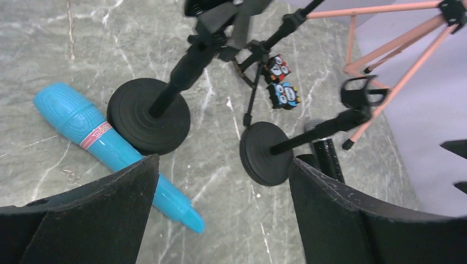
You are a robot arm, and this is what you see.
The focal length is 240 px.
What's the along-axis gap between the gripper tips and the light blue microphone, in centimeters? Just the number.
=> 8.5
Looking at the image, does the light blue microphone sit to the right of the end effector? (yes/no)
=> No
